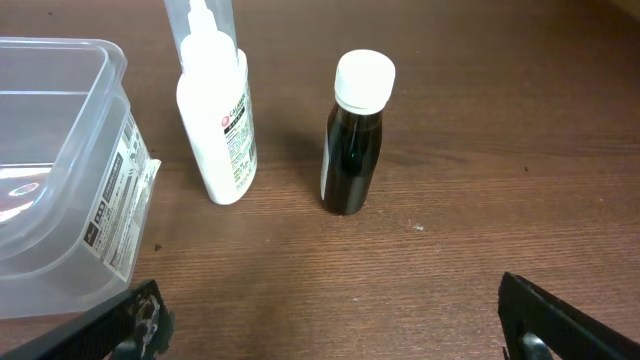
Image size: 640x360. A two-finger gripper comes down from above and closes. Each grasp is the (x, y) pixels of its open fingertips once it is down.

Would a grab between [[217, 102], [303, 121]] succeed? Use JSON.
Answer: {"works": false, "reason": "misses"}

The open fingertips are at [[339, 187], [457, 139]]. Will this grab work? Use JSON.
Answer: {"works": false, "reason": "misses"}

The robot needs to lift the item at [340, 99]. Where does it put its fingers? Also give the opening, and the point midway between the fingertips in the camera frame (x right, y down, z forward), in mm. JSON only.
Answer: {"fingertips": [[312, 108], [401, 125]], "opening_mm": 51, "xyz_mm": [22, -35, 185]}

